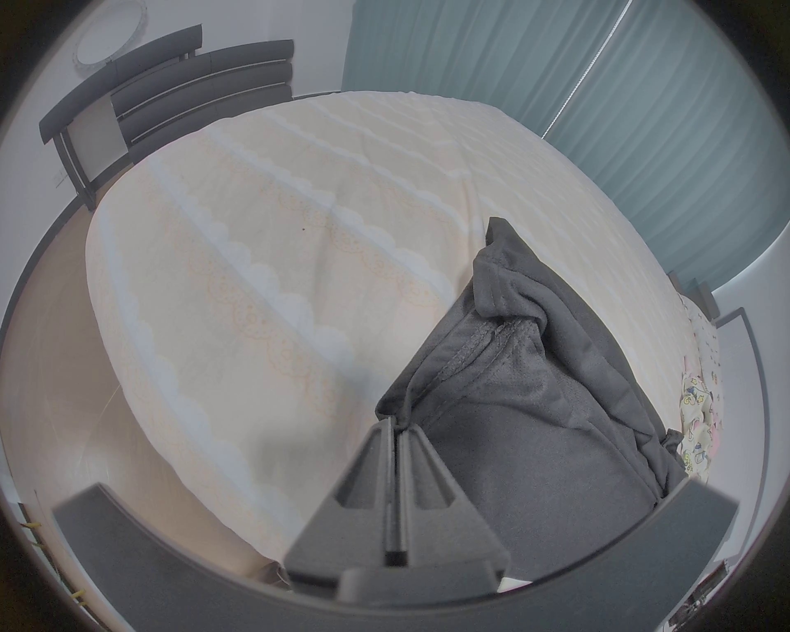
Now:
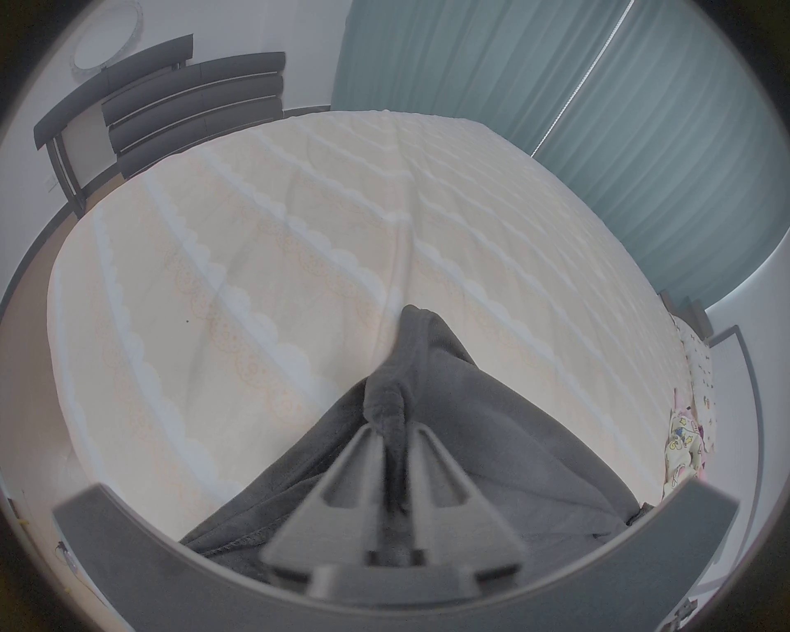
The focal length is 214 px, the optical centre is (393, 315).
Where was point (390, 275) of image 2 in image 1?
[466, 212]
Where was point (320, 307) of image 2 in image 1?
[423, 227]
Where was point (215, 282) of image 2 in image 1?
[324, 204]
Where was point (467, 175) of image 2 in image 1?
[496, 150]
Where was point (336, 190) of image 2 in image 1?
[402, 151]
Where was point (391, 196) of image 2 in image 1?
[447, 159]
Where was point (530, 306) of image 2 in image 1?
[565, 251]
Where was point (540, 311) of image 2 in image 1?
[572, 256]
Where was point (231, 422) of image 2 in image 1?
[366, 308]
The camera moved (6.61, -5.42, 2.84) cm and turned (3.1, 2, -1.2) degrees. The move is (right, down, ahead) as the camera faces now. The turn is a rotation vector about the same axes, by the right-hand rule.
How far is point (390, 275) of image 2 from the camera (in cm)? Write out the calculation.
Same point in image 1: (466, 212)
Lens distortion: too large to triangulate
Depth by eye ≈ 16.1 cm
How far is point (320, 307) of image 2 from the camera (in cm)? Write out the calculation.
Same point in image 1: (423, 227)
Lens distortion: small
With the camera's turn undone = (423, 227) rotated by (-3.1, -2, 1.2) degrees = (417, 241)
Disparity in x = 417 − 320 = 97 px
Pixels from centre = 417 − 393 = 24 px
Depth = (focal length × move right − pixels from centre × move ahead) / disparity = (214 × 6.61 − 24 × 2.84) / 97 = (1414.54 − 68.16) / 97 = 1346.38 / 97 = 13.9 cm
